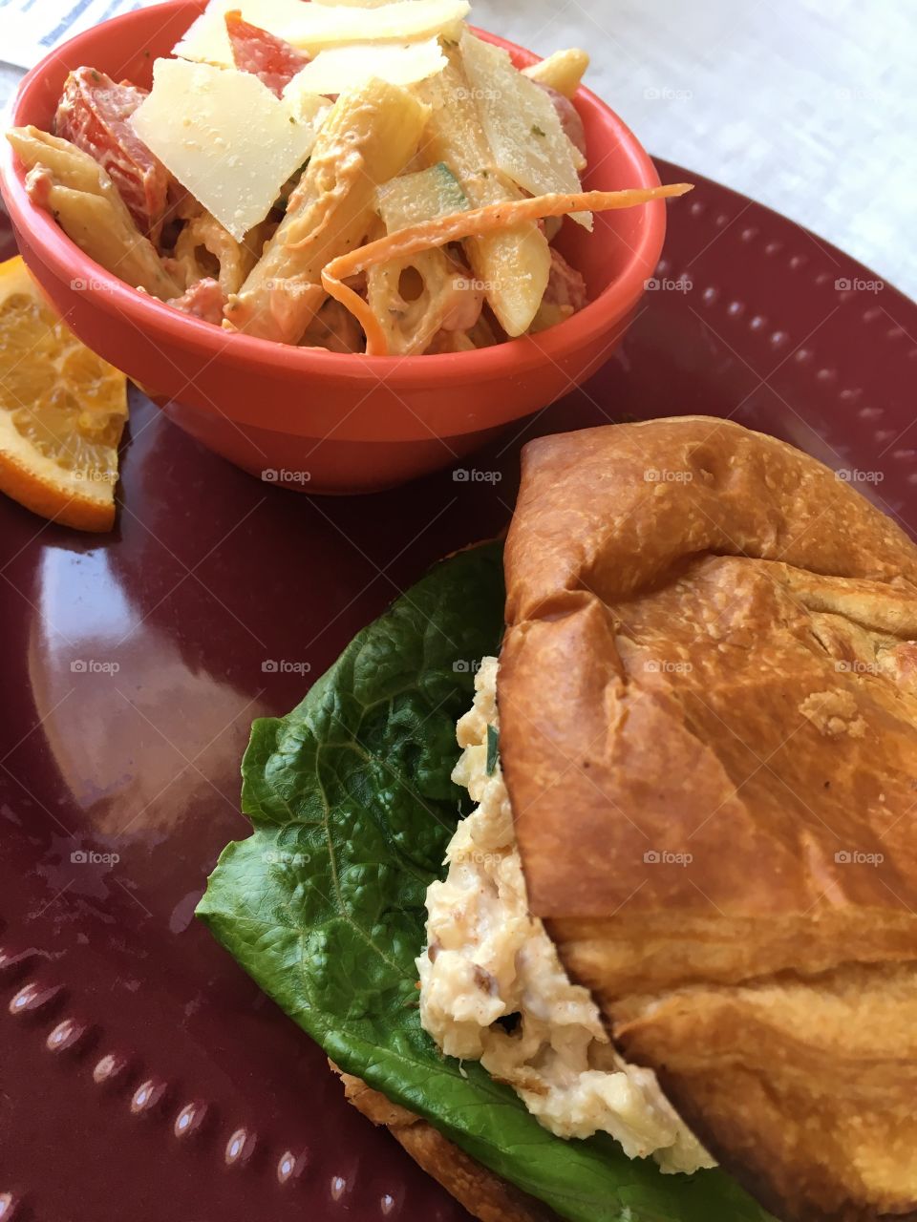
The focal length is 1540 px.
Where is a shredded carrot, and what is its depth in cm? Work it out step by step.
Location: (465, 230)
Edges: (326, 288), (689, 182)
Apparent size = sqrt((689 - 326)^2 + (288 - 182)^2) = 378 px
Physical size ≈ 5.7 cm
Depth = focal length * physical size / apparent size = 1540 * 5.7 / 378 = 23.2 cm
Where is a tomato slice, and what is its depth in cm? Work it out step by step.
Location: (115, 142)
Edges: (74, 71), (161, 226)
Apparent size = sqrt((161 - 74)^2 + (226 - 71)^2) = 178 px
Physical size ≈ 2.9 cm
Depth = focal length * physical size / apparent size = 1540 * 2.9 / 178 = 25.1 cm
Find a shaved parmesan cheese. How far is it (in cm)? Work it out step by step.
Location: (522, 125)
Edges: (463, 34), (586, 227)
Apparent size = sqrt((586 - 463)^2 + (227 - 34)^2) = 229 px
Physical size ≈ 3.8 cm
Depth = focal length * physical size / apparent size = 1540 * 3.8 / 229 = 25.6 cm
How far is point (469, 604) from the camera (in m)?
0.259
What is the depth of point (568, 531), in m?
0.225
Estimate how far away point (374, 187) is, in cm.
24.0
